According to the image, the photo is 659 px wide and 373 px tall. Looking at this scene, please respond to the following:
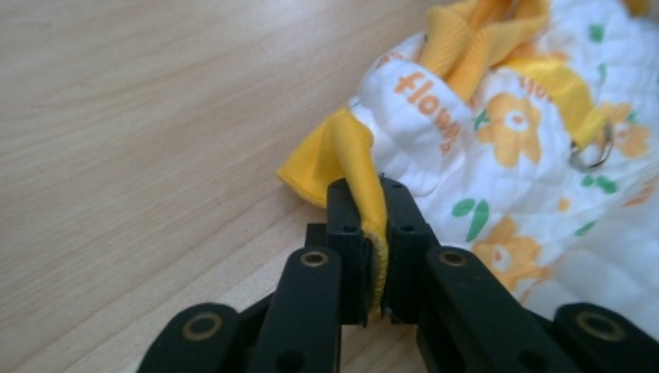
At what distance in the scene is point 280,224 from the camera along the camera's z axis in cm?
13.2

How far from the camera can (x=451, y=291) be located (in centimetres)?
6.1

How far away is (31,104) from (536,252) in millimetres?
212

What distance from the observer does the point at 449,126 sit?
0.097 metres

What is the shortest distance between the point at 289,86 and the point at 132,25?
0.094 meters

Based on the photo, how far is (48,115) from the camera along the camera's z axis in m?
0.150

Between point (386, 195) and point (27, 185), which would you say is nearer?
point (386, 195)

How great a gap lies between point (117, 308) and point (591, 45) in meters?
0.207

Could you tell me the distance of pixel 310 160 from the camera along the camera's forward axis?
0.339 ft

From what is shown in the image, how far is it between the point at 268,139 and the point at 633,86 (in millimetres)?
162

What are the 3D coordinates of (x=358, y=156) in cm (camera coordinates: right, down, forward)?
(0.7, -0.8, 8.7)

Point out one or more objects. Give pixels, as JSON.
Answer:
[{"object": "metal ring", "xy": [591, 154]}]

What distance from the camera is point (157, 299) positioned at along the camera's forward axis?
118mm

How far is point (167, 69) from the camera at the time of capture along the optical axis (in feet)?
0.542

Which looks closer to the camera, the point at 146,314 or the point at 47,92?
the point at 146,314

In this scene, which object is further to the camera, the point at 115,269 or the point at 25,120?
the point at 25,120

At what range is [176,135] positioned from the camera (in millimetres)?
148

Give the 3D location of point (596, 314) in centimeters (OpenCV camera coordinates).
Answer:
(4.6, 2.2, 5.8)
